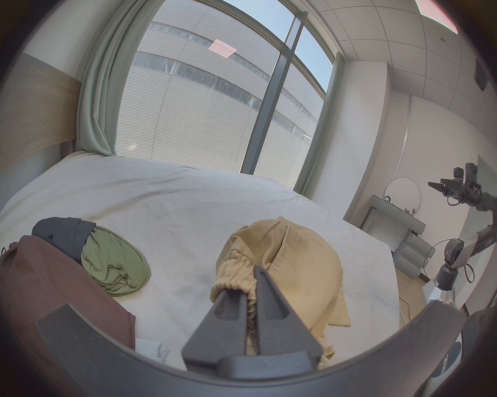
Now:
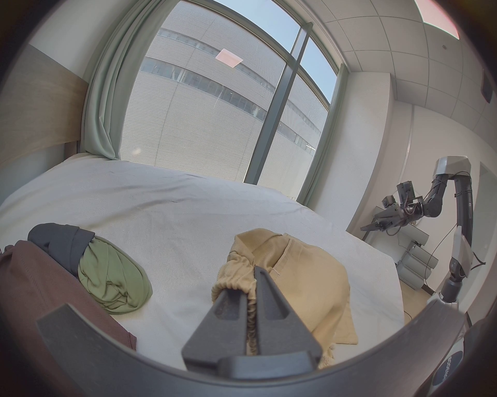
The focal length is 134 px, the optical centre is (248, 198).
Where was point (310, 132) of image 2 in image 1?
[307, 121]
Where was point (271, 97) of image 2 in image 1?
[266, 87]
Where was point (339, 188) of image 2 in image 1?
[336, 177]
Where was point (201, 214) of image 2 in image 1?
[197, 203]
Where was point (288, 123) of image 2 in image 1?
[284, 113]
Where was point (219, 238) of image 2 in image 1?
[214, 225]
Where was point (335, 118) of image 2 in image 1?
[331, 107]
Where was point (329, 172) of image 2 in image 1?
[325, 161]
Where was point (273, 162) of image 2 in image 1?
[269, 151]
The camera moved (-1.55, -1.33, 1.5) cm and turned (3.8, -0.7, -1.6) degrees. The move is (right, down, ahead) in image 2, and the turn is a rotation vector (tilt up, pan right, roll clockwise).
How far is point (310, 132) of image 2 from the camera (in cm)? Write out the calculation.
Match in image 1: (307, 121)
Lens distortion: too large to triangulate
Estimated depth ~ 175.4 cm
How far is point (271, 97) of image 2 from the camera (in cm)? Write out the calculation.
Match in image 1: (266, 87)
Lens distortion: too large to triangulate
Estimated depth ~ 130.9 cm
